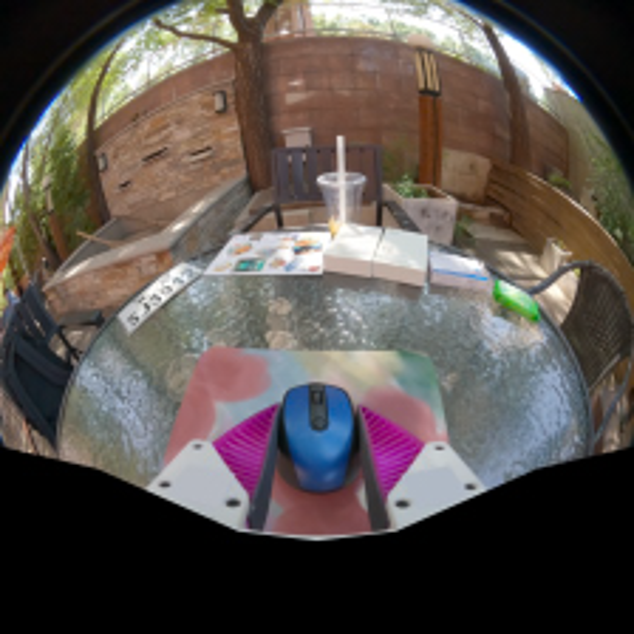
point <488, 168> range from camera (m)	2.3
closest to lens, point <459, 185> or point <176, 267>	point <176, 267>
point <213, 236> depth value (m)	1.9
lens-to-point <222, 301> distance (m)	0.3
distance from camera to point <278, 397> (m)	0.2
range to point <369, 134> (m)	2.4
